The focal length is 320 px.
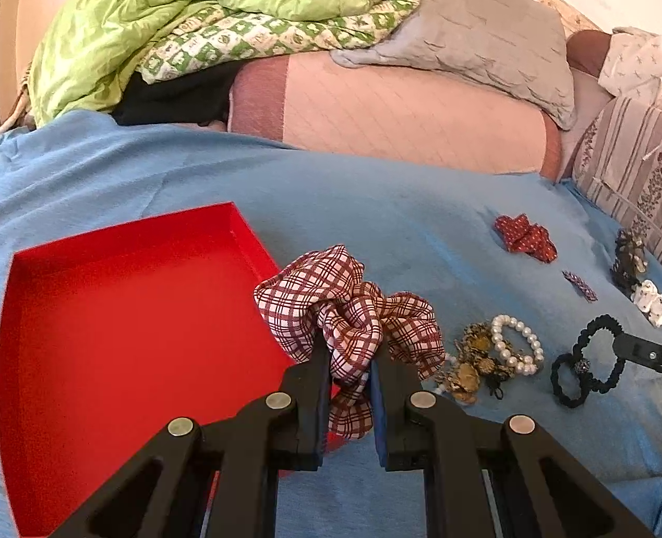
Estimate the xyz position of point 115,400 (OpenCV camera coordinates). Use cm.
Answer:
(-14.2, 8.7, 16.2)

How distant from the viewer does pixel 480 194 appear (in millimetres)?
511

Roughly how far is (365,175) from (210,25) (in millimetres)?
428

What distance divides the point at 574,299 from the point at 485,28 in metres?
0.60

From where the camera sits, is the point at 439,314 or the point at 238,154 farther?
the point at 238,154

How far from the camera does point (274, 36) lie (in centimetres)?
44.8

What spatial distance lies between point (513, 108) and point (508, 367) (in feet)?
2.11

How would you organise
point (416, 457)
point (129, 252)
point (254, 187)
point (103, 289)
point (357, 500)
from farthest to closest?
point (254, 187)
point (129, 252)
point (103, 289)
point (357, 500)
point (416, 457)

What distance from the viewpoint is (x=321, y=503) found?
0.484 feet

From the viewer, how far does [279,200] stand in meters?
0.39

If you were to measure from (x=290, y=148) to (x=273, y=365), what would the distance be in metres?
0.44

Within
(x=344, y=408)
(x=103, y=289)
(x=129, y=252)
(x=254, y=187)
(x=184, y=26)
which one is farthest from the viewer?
(x=184, y=26)

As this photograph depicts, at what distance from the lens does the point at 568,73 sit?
0.57 meters

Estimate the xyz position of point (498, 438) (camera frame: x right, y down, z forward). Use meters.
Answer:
(0.041, 0.043, 0.064)

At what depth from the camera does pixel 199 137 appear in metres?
0.46

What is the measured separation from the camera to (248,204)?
366 mm

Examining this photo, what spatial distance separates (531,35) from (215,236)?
851mm

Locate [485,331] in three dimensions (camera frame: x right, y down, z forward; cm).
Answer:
(13.5, 5.6, 25.7)

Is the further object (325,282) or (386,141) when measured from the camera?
(386,141)

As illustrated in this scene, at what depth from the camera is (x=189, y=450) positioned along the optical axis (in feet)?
0.20

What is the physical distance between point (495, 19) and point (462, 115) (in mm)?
283

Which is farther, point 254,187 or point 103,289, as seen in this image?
point 254,187

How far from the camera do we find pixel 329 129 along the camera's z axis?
0.54 metres
